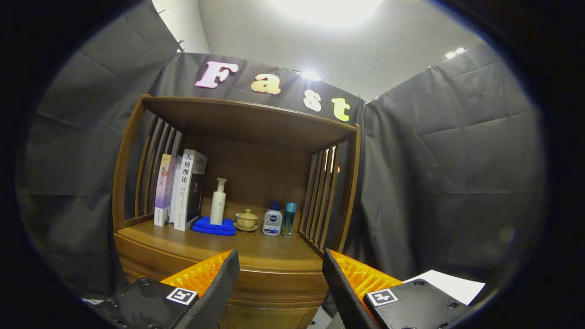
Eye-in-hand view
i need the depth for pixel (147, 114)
Roughly 29.0 inches.
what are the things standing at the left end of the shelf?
books
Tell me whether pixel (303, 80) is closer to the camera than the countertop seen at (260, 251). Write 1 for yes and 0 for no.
0
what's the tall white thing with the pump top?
a pump bottle
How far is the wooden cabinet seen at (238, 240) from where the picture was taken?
Roughly 17.7 inches.
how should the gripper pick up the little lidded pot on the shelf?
Grip it gently around the body and keep it upright so the lid doesn't slide off.
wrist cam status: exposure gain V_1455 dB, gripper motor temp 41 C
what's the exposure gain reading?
The exposure gain is V_1455 dB.
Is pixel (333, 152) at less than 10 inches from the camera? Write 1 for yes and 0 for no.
0
